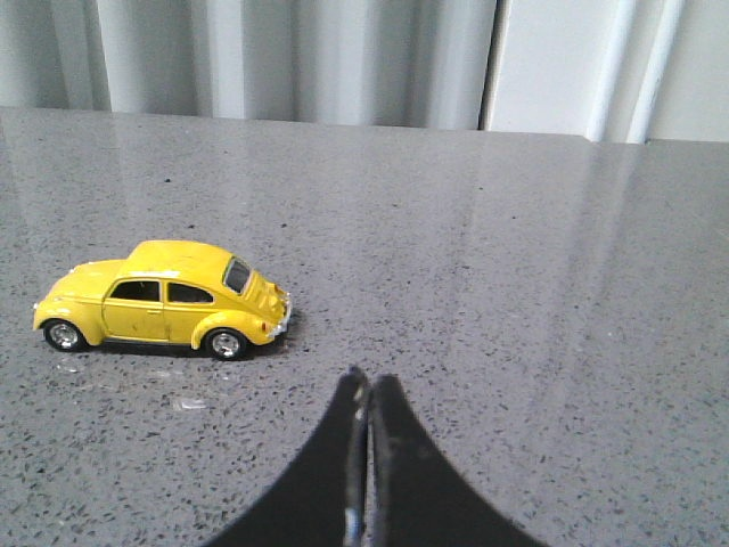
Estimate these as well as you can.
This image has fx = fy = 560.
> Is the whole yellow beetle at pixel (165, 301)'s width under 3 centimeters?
no
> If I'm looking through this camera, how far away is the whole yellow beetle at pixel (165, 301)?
9.3 inches
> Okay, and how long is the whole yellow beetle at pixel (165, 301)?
4.1 inches
